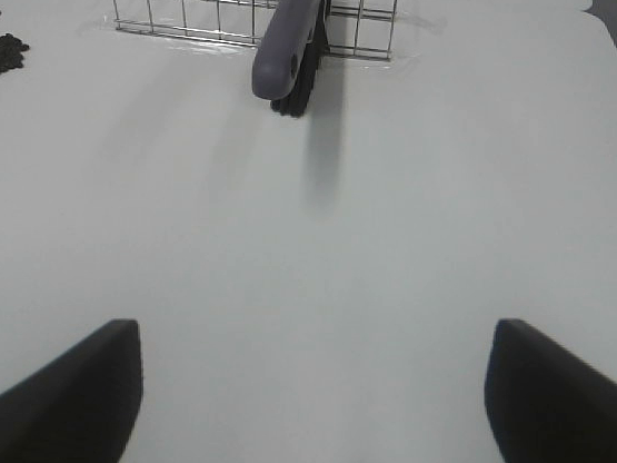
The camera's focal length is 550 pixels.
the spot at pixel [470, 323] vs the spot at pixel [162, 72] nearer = spot at pixel [470, 323]
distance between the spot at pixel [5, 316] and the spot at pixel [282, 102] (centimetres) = 28.7
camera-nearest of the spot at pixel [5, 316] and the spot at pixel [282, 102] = spot at pixel [5, 316]
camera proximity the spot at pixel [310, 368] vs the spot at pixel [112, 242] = spot at pixel [310, 368]
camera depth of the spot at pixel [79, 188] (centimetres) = 44.6
